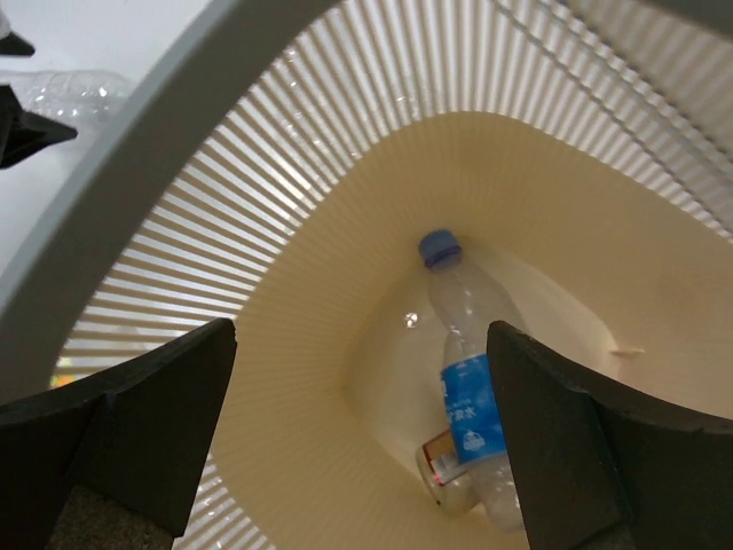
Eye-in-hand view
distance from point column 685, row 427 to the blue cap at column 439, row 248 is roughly 0.299 m
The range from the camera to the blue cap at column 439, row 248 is 0.357 m.
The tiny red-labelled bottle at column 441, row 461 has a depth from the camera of 0.327 m.
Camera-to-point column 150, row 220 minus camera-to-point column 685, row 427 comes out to 0.089 m.
